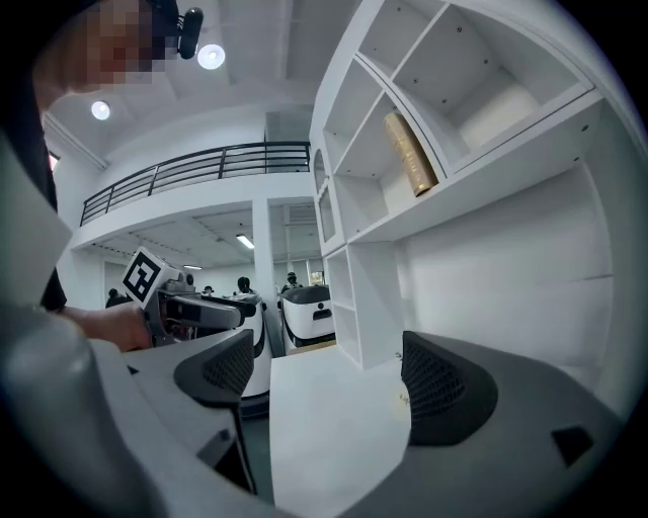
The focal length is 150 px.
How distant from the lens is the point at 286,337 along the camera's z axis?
4.199 ft

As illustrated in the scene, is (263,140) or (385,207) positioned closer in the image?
(385,207)

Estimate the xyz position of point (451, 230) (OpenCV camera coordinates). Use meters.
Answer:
(0.426, -0.087, 0.425)

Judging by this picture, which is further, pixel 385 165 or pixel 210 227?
pixel 210 227

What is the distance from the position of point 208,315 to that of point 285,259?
5.213 m

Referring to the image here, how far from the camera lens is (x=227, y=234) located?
3354mm

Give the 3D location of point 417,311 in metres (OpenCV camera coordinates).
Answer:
(0.412, 0.244, 0.593)

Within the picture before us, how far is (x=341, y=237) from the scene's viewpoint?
23.51 inches

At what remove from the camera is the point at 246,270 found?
5.269 metres

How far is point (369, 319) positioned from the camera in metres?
0.552

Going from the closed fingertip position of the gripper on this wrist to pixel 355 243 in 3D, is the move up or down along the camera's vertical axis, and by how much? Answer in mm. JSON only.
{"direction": "up", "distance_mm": 103}

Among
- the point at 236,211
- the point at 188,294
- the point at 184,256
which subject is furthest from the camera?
the point at 184,256

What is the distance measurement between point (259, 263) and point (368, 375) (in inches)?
69.49

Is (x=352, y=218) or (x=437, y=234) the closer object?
(x=437, y=234)

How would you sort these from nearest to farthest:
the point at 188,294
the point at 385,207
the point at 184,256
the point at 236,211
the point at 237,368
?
1. the point at 237,368
2. the point at 188,294
3. the point at 385,207
4. the point at 236,211
5. the point at 184,256

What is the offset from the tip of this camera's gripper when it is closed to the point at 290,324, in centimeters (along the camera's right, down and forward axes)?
(-28.4, 53.3, 112.6)

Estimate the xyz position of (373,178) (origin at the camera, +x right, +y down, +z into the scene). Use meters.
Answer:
(0.241, -0.381, 0.688)

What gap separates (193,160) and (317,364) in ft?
11.867

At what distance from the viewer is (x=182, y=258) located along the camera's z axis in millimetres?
3937

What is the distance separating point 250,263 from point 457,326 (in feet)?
19.294

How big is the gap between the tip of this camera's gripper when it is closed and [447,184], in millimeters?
293

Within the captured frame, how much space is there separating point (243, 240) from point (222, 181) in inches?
65.92

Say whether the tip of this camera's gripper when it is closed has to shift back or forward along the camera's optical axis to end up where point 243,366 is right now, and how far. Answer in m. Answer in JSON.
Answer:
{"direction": "back", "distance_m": 0.036}

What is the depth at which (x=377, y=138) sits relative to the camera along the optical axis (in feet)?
1.433

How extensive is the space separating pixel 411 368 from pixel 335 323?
0.784 metres

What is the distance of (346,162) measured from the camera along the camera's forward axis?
1.841 feet

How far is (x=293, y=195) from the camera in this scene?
2.165 metres
